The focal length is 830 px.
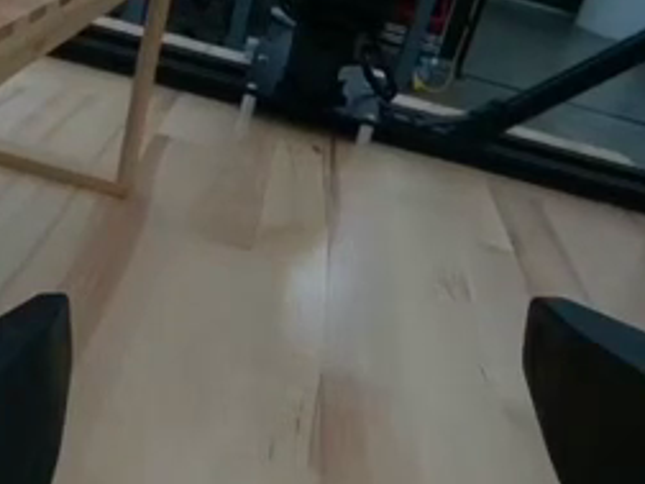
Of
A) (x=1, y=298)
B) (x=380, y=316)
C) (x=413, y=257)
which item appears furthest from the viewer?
(x=413, y=257)

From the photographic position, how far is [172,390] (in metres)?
0.368

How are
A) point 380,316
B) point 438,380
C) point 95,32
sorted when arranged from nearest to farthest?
point 438,380 → point 380,316 → point 95,32

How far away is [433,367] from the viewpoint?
17.67 inches

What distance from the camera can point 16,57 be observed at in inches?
8.90

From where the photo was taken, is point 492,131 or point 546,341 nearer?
point 546,341

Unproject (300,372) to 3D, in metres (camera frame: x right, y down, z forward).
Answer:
(-0.012, 0.063, 0.410)

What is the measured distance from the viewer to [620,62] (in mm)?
732

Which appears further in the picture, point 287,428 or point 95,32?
point 95,32

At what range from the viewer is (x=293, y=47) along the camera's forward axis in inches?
28.40

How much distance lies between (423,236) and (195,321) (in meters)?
0.226

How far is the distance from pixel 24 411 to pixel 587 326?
0.063 metres

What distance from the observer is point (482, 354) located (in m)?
0.478

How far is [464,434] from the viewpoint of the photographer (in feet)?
1.334

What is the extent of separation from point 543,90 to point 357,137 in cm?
16.8

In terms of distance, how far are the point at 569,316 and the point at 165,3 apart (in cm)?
41.9

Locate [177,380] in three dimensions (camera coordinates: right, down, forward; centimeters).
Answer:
(-6.6, 6.3, 37.5)

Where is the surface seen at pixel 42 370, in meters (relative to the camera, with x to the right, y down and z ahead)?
(-0.031, 0.014, 0.089)

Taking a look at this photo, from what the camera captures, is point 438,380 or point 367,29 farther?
point 367,29

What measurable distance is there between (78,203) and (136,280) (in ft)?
0.289

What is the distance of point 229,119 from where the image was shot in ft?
2.310

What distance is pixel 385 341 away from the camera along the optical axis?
458 millimetres

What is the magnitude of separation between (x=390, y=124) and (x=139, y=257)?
35.6cm
